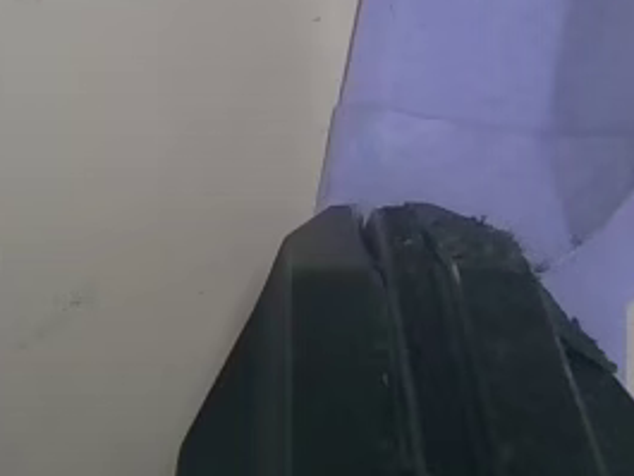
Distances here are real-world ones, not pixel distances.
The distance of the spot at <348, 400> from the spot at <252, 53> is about fifty-two millimetres.
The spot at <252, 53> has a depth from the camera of one hundred four millimetres.
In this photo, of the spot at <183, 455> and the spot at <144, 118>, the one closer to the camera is the spot at <183, 455>.
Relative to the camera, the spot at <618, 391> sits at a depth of seventy-one millimetres.
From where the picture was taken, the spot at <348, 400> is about sixty-three millimetres away.
